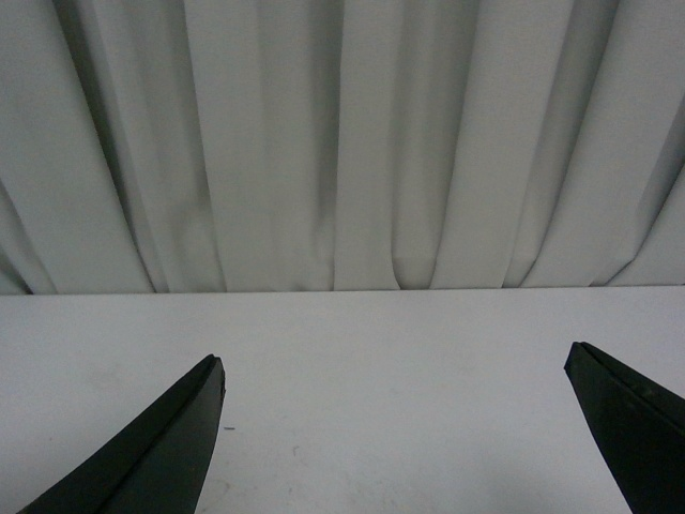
- Which is further off, the white tabletop near (396, 322) or point (70, 406)?
= white tabletop near (396, 322)
- The grey pleated curtain near (353, 138) or point (216, 262), farther from camera?
= point (216, 262)
- Which is the far one, point (451, 323) or point (408, 478)?
= point (451, 323)
- Of point (654, 40) and point (615, 376), which lies nearer to the camera?
= point (615, 376)
- How far away from the viewer does point (423, 21) sit in m?
= 0.385
